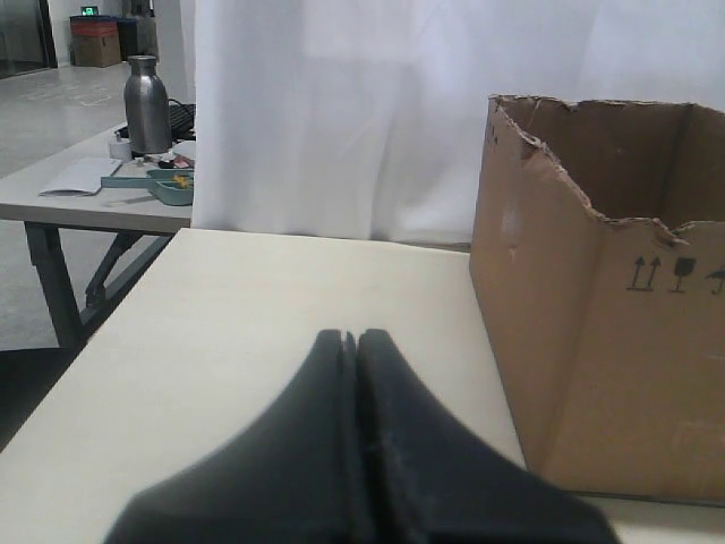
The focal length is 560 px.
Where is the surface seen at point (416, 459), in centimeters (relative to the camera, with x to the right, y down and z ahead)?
(0.7, 2.6, 7.0)

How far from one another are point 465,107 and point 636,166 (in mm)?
189

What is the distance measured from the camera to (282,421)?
79 mm

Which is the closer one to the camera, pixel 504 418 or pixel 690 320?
pixel 690 320

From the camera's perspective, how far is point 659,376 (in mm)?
304

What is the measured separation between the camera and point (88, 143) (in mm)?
1183

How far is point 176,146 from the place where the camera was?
1120 mm

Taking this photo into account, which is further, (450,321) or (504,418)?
(450,321)

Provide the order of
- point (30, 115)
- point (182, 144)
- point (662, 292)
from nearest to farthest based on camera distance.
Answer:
point (662, 292) → point (182, 144) → point (30, 115)

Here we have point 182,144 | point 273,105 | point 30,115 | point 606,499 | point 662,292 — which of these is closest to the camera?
point 662,292

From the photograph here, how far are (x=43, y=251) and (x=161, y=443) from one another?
2.584 ft

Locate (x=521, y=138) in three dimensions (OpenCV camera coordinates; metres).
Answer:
(0.114, -0.076, 0.396)

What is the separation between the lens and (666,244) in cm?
26.6

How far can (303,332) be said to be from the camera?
0.512 m

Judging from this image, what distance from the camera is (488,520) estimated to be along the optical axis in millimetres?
54

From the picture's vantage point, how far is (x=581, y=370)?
0.311m

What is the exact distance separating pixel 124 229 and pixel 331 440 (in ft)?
2.946

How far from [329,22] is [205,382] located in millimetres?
389

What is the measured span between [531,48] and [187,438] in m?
0.501

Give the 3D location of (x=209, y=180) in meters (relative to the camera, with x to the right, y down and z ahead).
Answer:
(-0.186, -0.081, 0.688)

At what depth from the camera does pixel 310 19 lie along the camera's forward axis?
23.50 inches

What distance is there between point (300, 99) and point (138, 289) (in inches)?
10.73

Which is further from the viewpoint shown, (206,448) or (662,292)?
(206,448)
